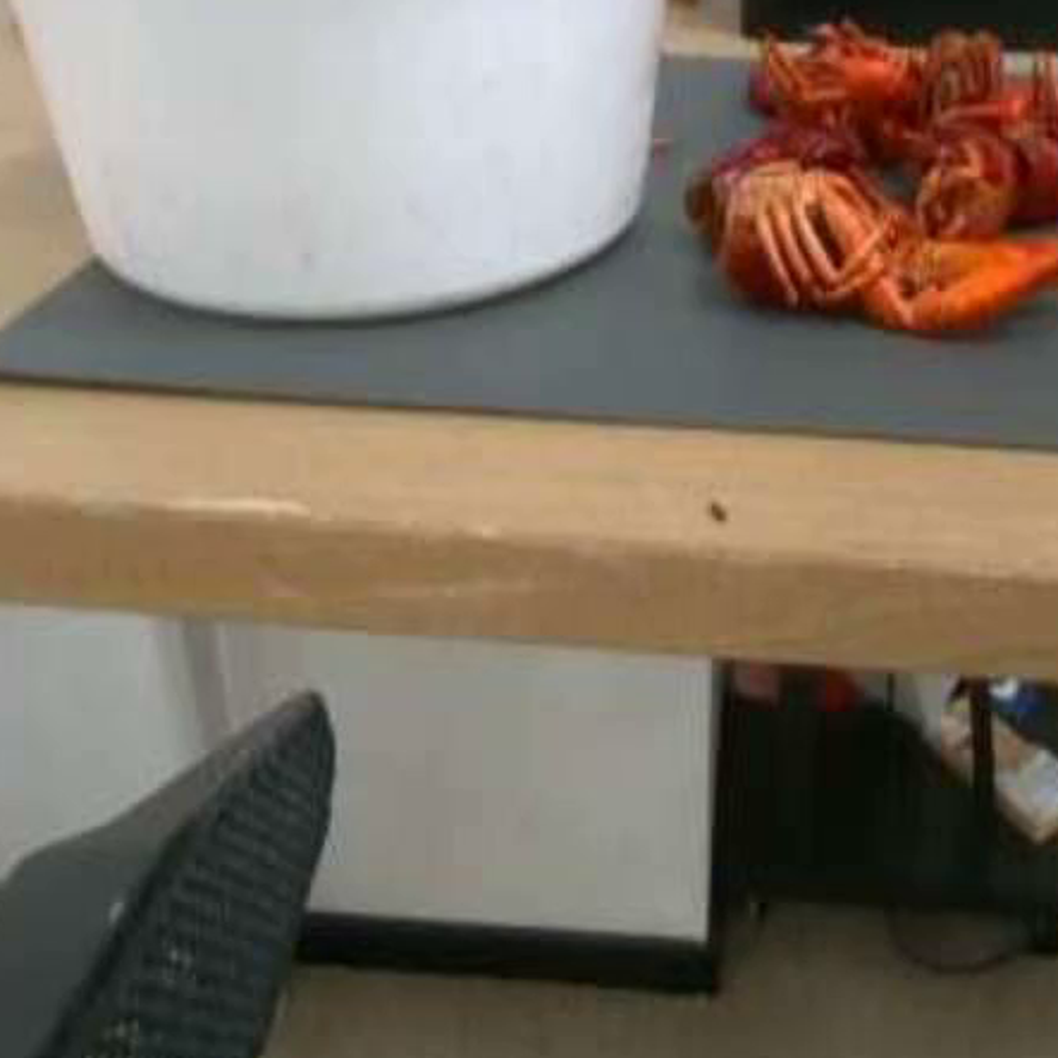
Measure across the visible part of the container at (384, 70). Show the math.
Actual size ≈ 18.4 cm
Opposite edges: (37, 70), (655, 70)
Size in pixels = 655 - 37 = 618 px
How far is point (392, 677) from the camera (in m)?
1.127
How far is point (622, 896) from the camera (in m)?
1.204
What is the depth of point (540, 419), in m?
0.318
